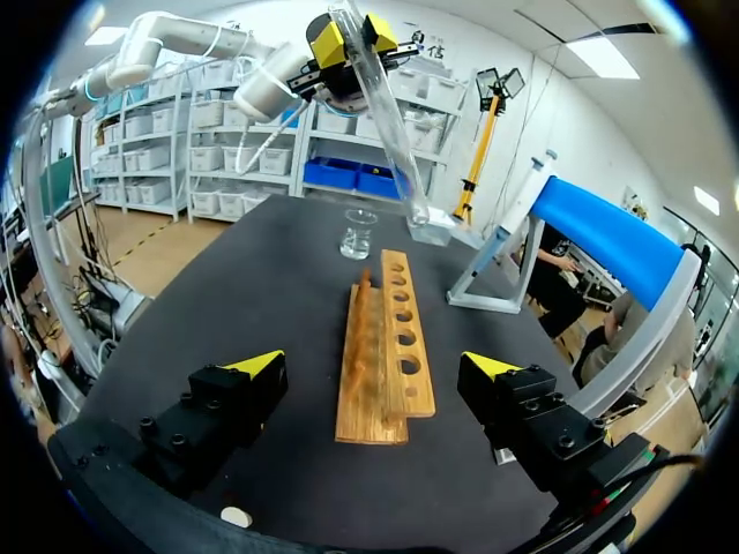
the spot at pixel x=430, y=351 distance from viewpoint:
31.4cm
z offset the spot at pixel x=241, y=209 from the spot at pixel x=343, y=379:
166.7cm
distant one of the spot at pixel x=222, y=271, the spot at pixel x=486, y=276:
the spot at pixel x=486, y=276
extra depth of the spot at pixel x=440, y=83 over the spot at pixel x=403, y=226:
68.8cm
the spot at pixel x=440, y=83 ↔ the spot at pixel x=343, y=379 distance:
197.8cm
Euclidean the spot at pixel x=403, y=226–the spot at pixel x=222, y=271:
50.3cm
